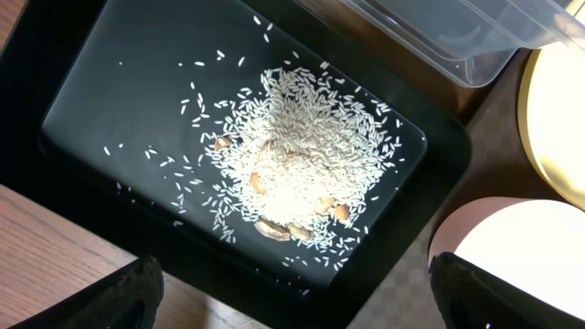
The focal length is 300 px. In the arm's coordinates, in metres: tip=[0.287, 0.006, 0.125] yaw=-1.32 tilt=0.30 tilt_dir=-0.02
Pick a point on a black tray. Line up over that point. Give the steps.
Black tray: at (43, 47)
Spot straight below the gripper: (279, 181)
Offset right in the image ≈ -0.145 m
Offset up in the image ≈ 0.089 m
Image right, in the arm's axes = (cos(yaw), sin(yaw)) = (cos(-1.32), sin(-1.32)) = (0.248, -0.969)
Image up, in the arm's axes = (-sin(yaw), cos(yaw)) = (0.969, 0.248)
Move = offset right × image right + offset up × image up = -0.145 × (0.248, -0.969) + 0.089 × (0.969, 0.248) = (0.050, 0.163) m
New position = tip + move = (0.287, 0.006) + (0.050, 0.163) = (0.337, 0.169) m
Distance to move = √(0.050² + 0.163²) = 0.170 m
Lined up before moving (within 0.02 m)? 0.170 ≥ 0.02, so no
